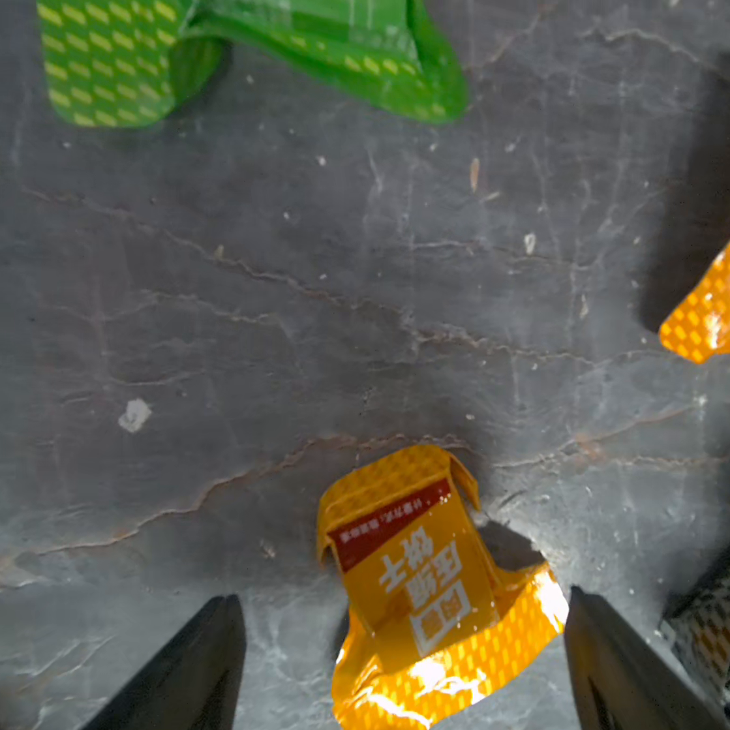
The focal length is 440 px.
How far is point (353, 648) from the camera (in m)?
0.117
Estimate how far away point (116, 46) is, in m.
0.084
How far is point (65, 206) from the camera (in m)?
0.098
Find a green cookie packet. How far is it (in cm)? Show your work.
Location: (132, 57)
Endpoints: (44, 62), (458, 62)
Apparent span = 458 - 44 = 414 px
Actual span ≈ 8.0 cm
Depth = focal length · actual span / apparent span = 440 · 8.0 / 414 = 8.5 cm
